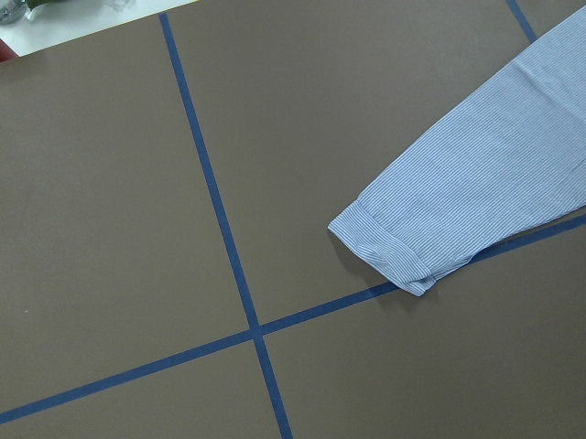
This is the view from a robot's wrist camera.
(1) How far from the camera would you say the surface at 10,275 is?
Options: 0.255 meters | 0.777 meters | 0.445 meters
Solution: 0.445 meters
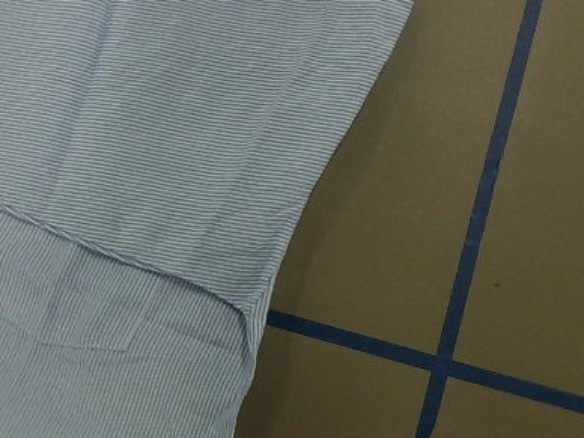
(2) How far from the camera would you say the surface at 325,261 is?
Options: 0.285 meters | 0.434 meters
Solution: 0.434 meters
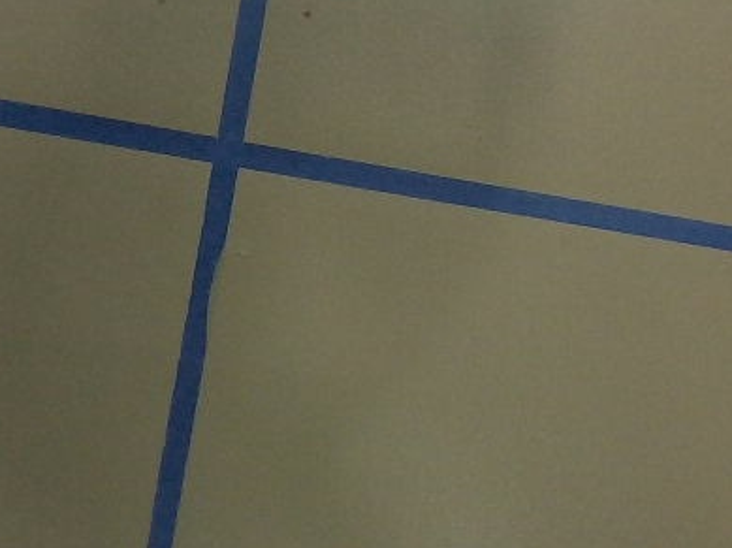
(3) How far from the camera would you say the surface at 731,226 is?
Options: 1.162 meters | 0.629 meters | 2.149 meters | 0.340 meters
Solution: 0.340 meters
